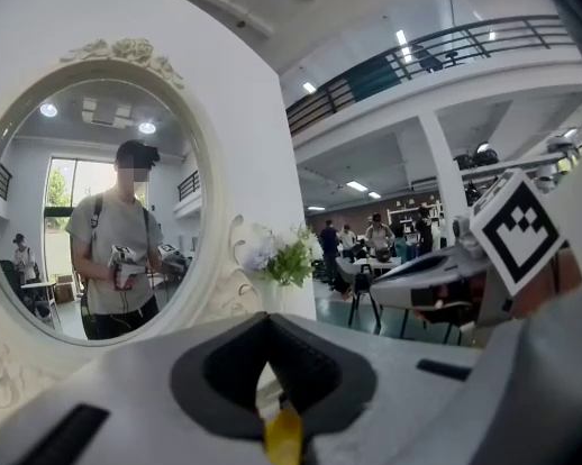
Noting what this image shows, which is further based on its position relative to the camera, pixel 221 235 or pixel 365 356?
pixel 221 235

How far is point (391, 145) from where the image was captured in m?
2.79

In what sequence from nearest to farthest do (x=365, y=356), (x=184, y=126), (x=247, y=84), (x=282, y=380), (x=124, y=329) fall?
(x=365, y=356), (x=282, y=380), (x=124, y=329), (x=184, y=126), (x=247, y=84)

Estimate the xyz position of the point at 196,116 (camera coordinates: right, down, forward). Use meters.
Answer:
(-0.218, -0.279, 0.315)

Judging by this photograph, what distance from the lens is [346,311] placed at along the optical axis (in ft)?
7.40

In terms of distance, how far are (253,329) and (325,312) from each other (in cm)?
255.8

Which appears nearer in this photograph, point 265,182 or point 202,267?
point 202,267

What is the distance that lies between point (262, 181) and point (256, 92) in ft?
1.35

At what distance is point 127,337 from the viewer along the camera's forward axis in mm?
188

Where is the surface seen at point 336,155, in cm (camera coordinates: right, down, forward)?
(85.9, -140.7, 295.2)

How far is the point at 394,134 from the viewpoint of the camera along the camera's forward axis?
2356 millimetres

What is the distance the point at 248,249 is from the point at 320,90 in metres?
3.53

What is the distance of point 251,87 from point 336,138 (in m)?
2.31

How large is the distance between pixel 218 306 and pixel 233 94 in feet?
2.05

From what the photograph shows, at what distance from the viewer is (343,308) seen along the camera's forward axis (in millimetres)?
2405

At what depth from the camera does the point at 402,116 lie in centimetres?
180.8

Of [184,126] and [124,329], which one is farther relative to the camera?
[184,126]

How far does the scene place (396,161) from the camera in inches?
139.55

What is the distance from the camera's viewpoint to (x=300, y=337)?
77 mm

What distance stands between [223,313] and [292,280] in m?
0.19

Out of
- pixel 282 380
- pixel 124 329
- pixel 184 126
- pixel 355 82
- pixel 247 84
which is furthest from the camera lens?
pixel 355 82

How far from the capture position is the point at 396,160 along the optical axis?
3.49 meters

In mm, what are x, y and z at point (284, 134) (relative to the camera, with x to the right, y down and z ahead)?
(-20, -447, 705)
